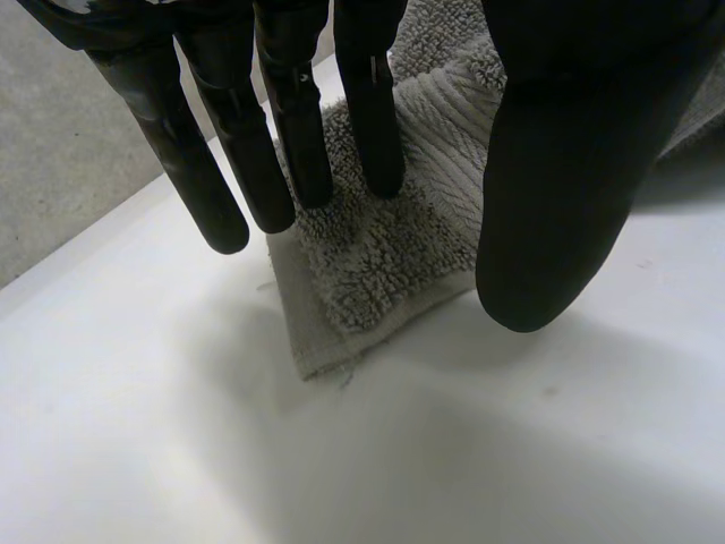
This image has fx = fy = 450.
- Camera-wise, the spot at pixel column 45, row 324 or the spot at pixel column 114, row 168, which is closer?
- The spot at pixel column 45, row 324
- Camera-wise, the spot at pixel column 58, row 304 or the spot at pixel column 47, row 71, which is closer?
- The spot at pixel column 58, row 304
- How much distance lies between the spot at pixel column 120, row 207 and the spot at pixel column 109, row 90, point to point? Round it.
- 14 cm
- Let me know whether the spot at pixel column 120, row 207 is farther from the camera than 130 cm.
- No
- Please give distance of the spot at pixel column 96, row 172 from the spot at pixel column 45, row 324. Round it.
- 22 cm
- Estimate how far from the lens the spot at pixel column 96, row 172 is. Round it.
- 53 cm
